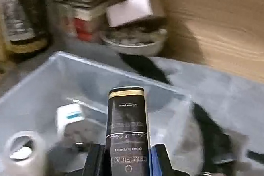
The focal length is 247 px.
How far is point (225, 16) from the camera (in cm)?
36.4
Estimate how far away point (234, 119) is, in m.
0.294
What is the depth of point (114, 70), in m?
0.250
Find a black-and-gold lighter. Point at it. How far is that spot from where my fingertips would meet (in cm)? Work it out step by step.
Where the fingertips would meet: at (126, 160), depth ≈ 12.9 cm
Black-and-gold lighter: at (128, 144), depth ≈ 12.1 cm
Forward = object depth - fingertip depth = 12.1 - 12.9 = -0.8 cm
Right of the fingertips ≈ 0.1 cm
Down from the fingertips ≈ -1.1 cm
Total distance = √(forward² + right² + down²) = √((-0.8)² + 0.1² + (-1.1)²) = 1.4 cm
